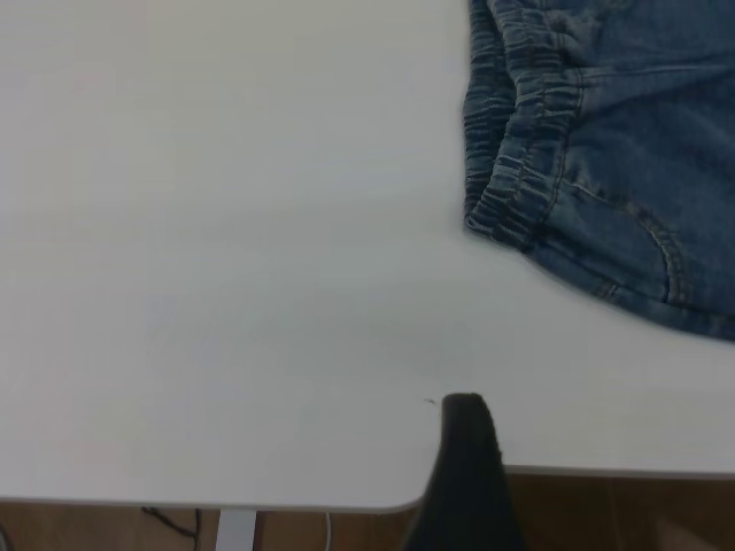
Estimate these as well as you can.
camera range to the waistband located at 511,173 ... 44 centimeters
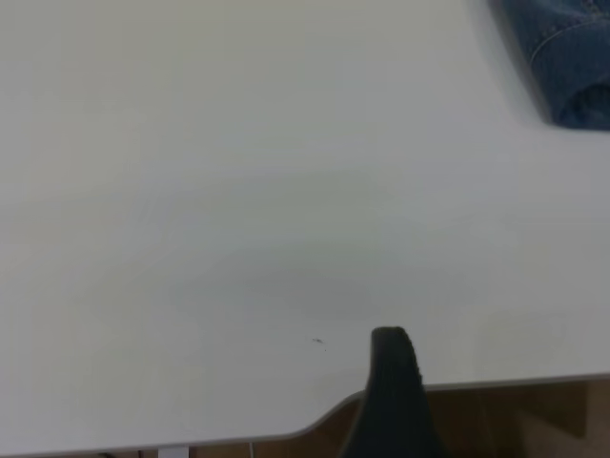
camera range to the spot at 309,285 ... 42 centimeters
